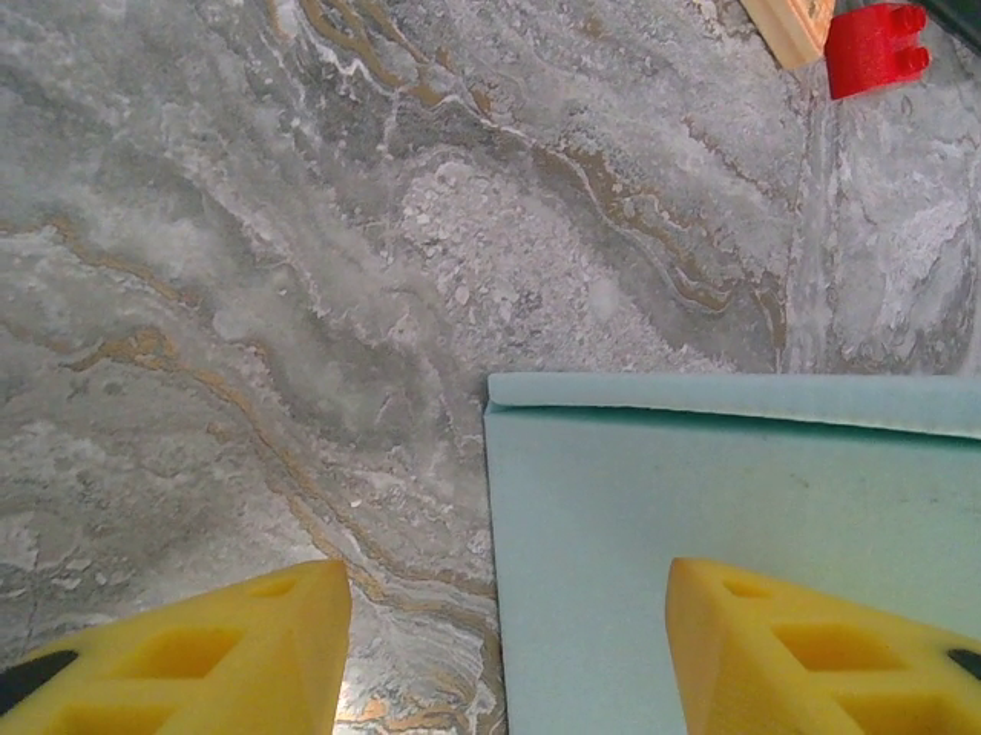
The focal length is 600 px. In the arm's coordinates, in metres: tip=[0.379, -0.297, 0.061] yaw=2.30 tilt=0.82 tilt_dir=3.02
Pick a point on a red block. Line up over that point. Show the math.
Red block: at (874, 49)
Spot straight below the gripper: (380, 544)
Offset right in the image: about 0.208 m
Offset up in the image: about 0.175 m
Image right, in the arm's axes = (cos(yaw), sin(yaw)) = (cos(2.30), sin(2.30)) = (-0.666, 0.746)
Image up, in the arm's axes = (-sin(yaw), cos(yaw)) = (-0.746, -0.666)
Move = offset right * image right + offset up * image up = 0.208 * (-0.666, 0.746) + 0.175 * (-0.746, -0.666) = (-0.269, 0.039) m
New position = tip + move = (0.379, -0.297) + (-0.269, 0.039) = (0.110, -0.258) m
Length of the move = sqrt((-0.269)^2 + 0.039^2) = 0.272 m
Already lined up (within 0.02 m)? 0.272 >= 0.02, so no
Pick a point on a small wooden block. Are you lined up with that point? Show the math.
Small wooden block: at (791, 26)
Spot straight below the gripper: (380, 544)
Offset right in the image: about 0.148 m
Offset up in the image: about 0.163 m
Image right, in the arm's axes = (cos(yaw), sin(yaw)) = (cos(2.30), sin(2.30)) = (-0.666, 0.746)
Image up, in the arm's axes = (-sin(yaw), cos(yaw)) = (-0.746, -0.666)
Move = offset right * image right + offset up * image up = 0.148 * (-0.666, 0.746) + 0.163 * (-0.746, -0.666) = (-0.220, 0.002) m
New position = tip + move = (0.379, -0.297) + (-0.220, 0.002) = (0.159, -0.295) m
Length of the move = sqrt((-0.220)^2 + 0.002^2) = 0.220 m
Lined up (within 0.02 m)? 0.220 >= 0.02, so no
